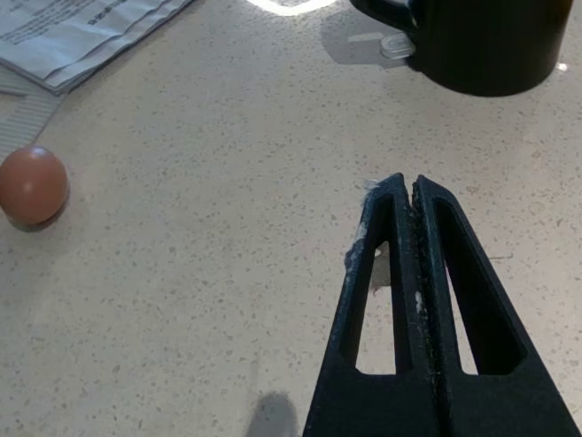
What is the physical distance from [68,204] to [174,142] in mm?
89

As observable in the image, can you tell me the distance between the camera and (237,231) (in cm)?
41.1

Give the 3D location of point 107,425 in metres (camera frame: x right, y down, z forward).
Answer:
(-0.104, 0.119, 0.344)

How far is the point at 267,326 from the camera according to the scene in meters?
0.369

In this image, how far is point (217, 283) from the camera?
1.277ft

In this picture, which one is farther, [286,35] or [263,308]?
[286,35]

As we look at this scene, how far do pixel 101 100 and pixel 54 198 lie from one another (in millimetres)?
117

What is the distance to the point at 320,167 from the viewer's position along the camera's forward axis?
0.439 meters

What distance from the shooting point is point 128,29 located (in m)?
0.539

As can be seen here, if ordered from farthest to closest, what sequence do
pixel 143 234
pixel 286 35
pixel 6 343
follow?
pixel 286 35, pixel 143 234, pixel 6 343

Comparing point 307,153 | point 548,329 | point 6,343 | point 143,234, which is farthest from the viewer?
point 307,153

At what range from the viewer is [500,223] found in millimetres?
398

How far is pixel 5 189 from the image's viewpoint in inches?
16.05

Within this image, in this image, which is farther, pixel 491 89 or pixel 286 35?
pixel 286 35

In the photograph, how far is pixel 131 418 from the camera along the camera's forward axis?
1.129 ft

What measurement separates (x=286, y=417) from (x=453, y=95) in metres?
0.294

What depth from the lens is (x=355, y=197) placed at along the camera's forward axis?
1.379ft

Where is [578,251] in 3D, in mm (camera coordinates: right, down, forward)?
(199, 23, 380)

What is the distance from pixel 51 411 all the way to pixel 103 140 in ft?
0.693

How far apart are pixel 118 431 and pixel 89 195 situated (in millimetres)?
177

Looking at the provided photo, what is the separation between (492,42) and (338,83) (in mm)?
130

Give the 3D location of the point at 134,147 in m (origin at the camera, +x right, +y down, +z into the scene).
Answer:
(-0.120, -0.055, 0.465)

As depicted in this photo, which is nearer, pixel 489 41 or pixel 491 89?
pixel 489 41
